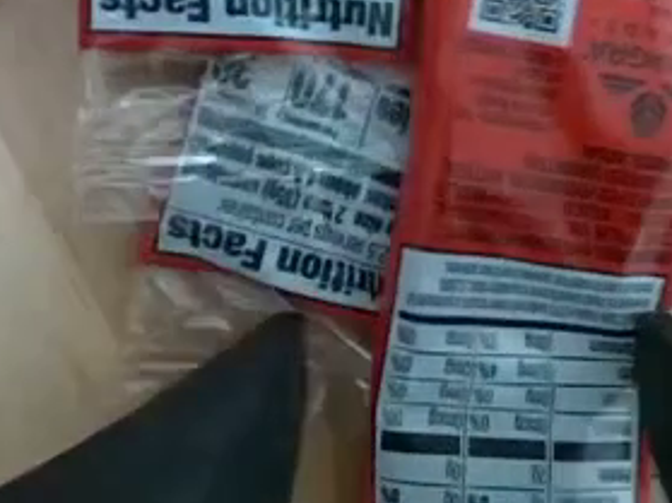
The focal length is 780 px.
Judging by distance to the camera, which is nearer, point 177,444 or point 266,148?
point 177,444

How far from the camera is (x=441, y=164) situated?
0.305 feet

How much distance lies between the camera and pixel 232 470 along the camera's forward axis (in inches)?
2.98

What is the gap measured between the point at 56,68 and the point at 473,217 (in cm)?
5.7

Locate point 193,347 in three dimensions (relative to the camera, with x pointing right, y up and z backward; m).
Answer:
(-0.018, -0.012, -0.105)

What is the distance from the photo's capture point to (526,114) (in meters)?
0.092

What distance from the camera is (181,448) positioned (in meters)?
0.069

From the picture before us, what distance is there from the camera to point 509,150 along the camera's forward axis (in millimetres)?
92

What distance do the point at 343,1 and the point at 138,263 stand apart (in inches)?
1.66

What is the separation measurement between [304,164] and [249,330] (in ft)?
0.077

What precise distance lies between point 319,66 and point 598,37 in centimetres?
3.4

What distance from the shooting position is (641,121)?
93 millimetres

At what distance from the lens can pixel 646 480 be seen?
0.104 metres

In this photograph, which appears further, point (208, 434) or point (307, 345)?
point (307, 345)

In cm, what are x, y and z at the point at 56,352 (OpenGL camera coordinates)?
(-3.5, -1.3, -10.3)

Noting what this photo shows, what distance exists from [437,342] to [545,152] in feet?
0.089

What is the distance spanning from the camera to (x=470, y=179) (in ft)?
0.306

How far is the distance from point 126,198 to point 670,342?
69 millimetres

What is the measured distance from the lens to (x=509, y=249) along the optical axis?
0.096 metres

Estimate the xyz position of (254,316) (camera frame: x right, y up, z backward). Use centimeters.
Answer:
(-1.0, -0.8, -10.4)

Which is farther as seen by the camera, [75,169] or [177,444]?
[75,169]
